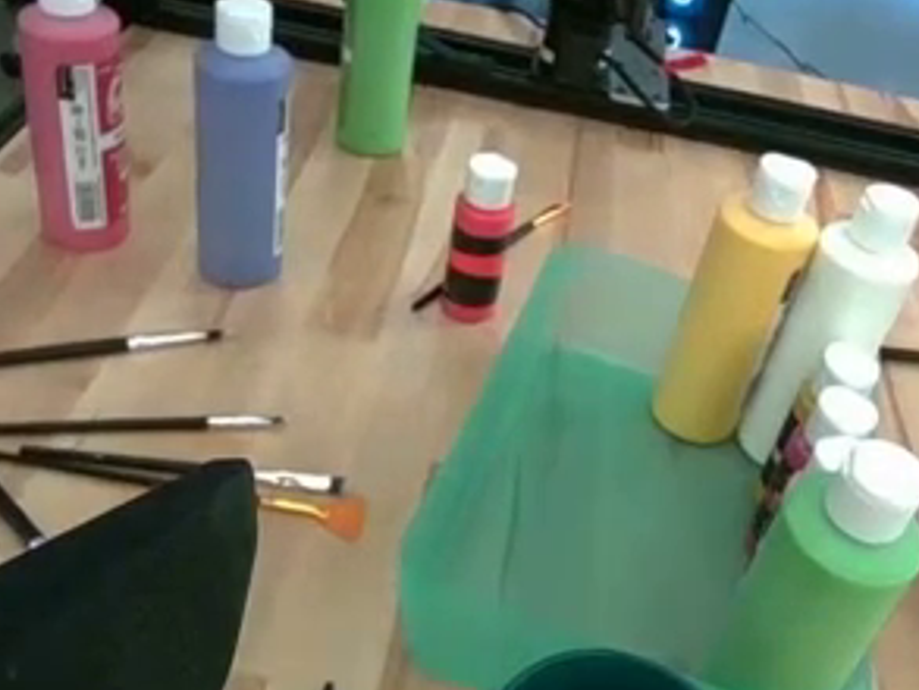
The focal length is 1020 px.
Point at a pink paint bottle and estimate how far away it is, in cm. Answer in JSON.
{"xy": [70, 29], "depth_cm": 51.3}
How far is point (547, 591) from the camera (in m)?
0.468
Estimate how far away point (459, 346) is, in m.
0.589
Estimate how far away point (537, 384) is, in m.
0.577
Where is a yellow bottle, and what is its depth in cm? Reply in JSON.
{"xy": [760, 233], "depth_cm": 47.4}
